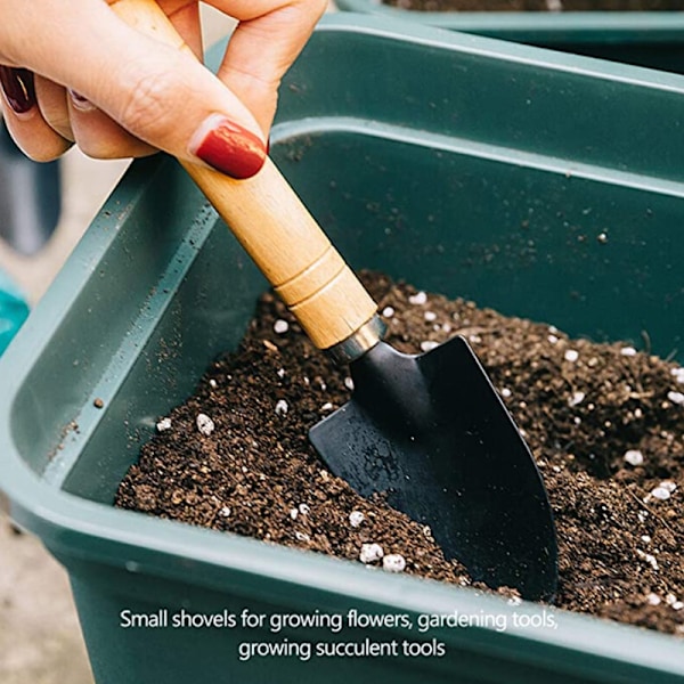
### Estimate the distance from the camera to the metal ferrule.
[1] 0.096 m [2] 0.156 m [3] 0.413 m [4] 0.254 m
3

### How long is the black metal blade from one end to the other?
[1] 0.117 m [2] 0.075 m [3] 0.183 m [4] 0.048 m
2

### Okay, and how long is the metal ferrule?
0.015 m

